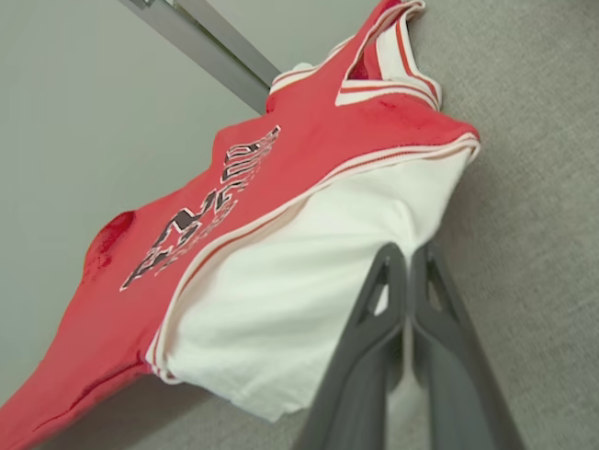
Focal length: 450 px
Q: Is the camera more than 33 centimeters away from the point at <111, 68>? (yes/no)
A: yes
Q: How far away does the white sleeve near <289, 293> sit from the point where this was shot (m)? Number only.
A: 0.148
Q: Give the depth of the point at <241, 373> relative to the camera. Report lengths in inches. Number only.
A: 6.0
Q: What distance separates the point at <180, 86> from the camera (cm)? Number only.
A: 71.2
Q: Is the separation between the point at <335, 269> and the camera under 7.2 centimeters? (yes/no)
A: no
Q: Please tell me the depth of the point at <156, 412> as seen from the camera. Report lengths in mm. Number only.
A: 277
